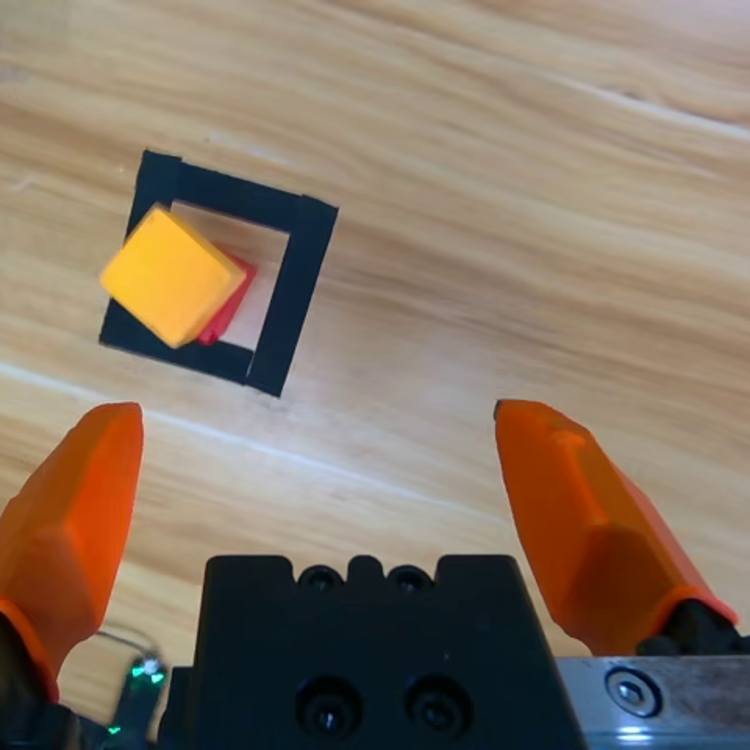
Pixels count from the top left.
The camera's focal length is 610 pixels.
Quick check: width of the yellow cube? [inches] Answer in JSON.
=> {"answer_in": 1.7}
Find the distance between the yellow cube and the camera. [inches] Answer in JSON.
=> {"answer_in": 9.4}
